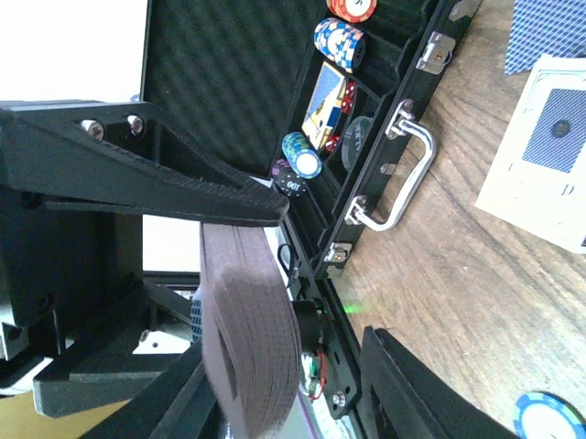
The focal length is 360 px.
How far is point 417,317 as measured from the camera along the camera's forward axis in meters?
0.296

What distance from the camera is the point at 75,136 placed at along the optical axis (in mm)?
96

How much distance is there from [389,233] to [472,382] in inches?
5.55

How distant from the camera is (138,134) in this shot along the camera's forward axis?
0.423ft

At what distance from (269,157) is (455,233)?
339 millimetres

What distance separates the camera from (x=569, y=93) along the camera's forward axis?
0.595 feet

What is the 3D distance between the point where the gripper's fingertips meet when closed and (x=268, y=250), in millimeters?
27

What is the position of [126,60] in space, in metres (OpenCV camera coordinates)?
(-0.222, -0.214, 0.478)

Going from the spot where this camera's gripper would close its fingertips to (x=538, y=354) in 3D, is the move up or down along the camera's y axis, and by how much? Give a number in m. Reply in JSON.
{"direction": "down", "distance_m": 0.044}

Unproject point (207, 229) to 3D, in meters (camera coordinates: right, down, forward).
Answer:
(-0.024, 0.003, 0.102)

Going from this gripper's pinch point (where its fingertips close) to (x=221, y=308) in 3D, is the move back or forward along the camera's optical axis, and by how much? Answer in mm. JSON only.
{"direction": "back", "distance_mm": 18}

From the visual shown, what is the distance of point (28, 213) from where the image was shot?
4.25 inches

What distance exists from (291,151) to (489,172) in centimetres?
28.9

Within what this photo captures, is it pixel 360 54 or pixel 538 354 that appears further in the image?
pixel 360 54

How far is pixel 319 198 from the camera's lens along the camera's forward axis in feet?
1.476

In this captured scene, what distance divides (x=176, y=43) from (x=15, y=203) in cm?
41.9

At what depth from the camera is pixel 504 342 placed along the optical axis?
0.223m

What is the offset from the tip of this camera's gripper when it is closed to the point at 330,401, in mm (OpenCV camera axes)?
(43, 169, 299)

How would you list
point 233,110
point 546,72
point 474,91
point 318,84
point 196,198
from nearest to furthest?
point 196,198 → point 546,72 → point 474,91 → point 318,84 → point 233,110

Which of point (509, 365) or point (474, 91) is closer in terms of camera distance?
point (509, 365)

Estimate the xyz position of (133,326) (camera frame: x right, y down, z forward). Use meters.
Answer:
(-0.068, 0.046, 0.153)

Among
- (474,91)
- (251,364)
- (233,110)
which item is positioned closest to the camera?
(251,364)

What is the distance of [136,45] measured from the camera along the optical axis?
18.43 inches

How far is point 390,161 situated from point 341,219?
0.073 m

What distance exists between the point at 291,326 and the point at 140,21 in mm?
499

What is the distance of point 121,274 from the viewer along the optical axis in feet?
0.533

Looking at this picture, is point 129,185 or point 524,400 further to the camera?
point 524,400
